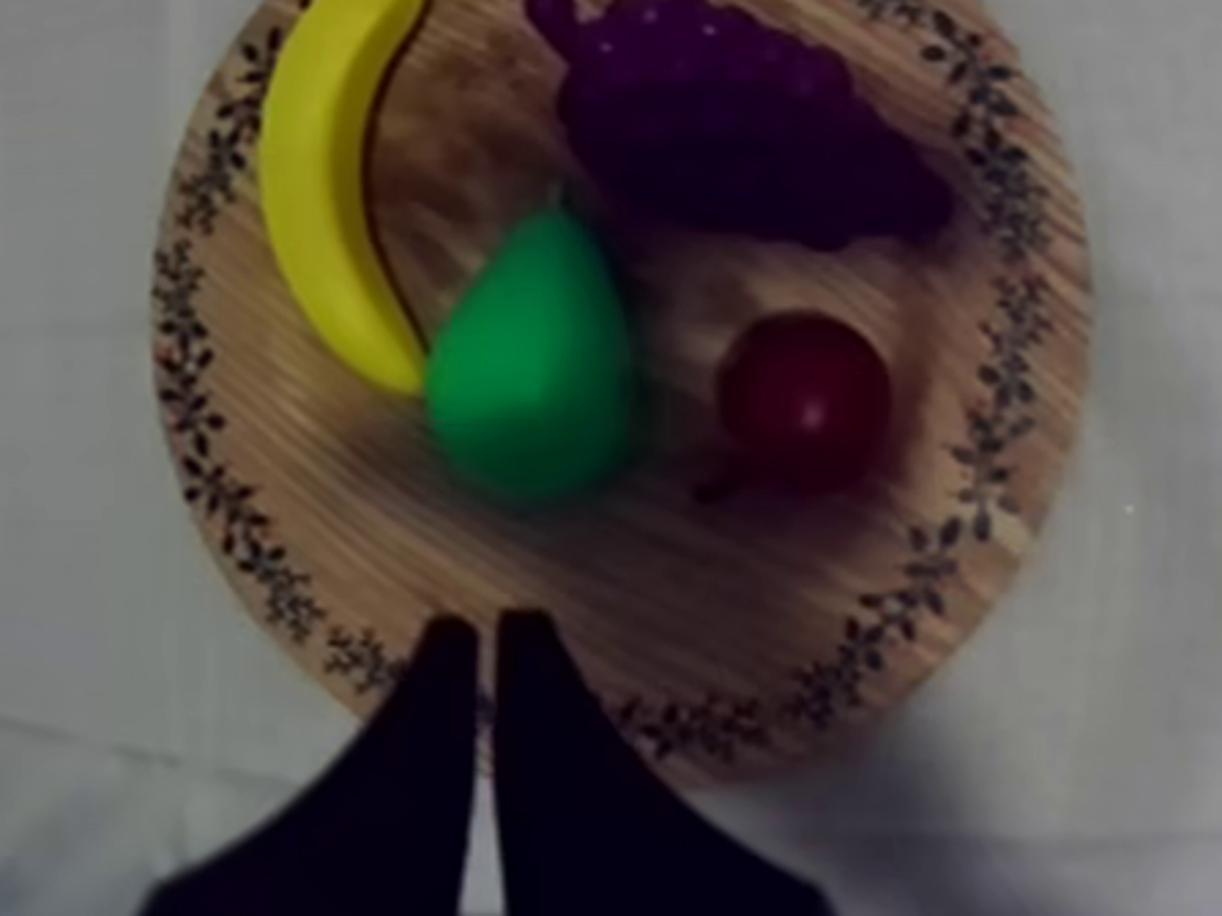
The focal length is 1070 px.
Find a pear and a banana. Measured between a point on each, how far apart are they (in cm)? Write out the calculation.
Pear: pixel (528, 373), depth ~ 27.7 cm
Banana: pixel (364, 12), depth ~ 30.7 cm
Offset across the image ~ 12.3 cm
Depth offset = 30.7 - 27.7 = 3.0 cm
Total distance = sqrt(offset across the image**2 + depth offset**2) = sqrt(12.3**2 + 3.0**2) = 12.7 cm
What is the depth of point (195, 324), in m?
0.357
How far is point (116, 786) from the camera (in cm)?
38.9
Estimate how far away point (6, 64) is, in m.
0.387
